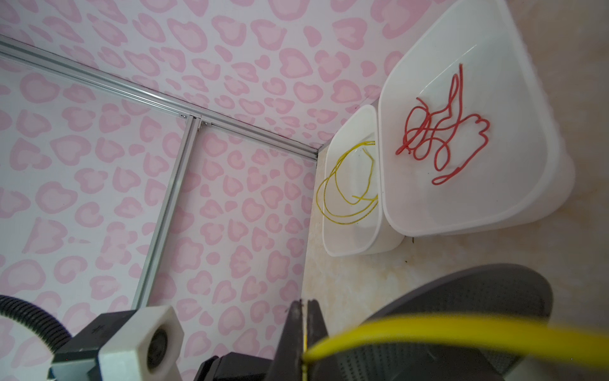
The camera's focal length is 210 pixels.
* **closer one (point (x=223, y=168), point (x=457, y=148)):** point (x=457, y=148)
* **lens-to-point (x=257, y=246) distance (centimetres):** 67
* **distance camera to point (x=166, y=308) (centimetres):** 13
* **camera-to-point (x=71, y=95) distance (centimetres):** 55
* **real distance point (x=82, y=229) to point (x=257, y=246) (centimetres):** 43
